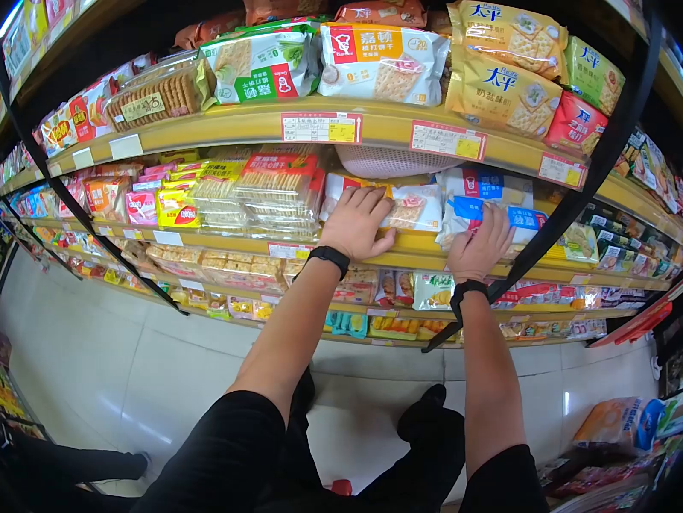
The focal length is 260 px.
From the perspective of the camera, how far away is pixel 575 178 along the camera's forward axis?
252 mm

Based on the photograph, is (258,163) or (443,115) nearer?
(443,115)

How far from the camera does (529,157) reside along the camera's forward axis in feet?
0.855

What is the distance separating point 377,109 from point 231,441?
1.251 ft

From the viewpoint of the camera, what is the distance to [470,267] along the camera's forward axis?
427 millimetres

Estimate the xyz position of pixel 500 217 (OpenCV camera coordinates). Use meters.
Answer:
(0.283, -0.068, 0.401)

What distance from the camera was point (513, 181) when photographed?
474 mm

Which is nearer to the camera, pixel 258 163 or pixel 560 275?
pixel 258 163

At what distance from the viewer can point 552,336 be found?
873 mm

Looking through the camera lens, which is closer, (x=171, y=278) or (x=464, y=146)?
(x=464, y=146)

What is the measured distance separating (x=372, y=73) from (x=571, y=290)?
89.9 cm

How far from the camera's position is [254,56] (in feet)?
0.723

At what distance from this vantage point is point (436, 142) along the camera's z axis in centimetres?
27.2

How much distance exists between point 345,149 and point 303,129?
0.191 m

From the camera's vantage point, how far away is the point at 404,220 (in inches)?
18.00

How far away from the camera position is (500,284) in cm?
51.5

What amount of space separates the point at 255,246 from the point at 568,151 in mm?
564

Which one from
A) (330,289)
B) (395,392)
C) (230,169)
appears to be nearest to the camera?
(330,289)

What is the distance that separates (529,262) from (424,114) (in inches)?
14.49

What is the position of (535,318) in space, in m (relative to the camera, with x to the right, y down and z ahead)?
(0.653, 0.211, 0.687)

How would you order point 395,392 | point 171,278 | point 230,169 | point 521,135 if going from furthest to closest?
point 395,392 → point 171,278 → point 230,169 → point 521,135

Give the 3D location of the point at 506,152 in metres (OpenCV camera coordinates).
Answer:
(0.210, -0.129, 0.263)

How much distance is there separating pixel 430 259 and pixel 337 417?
0.790m
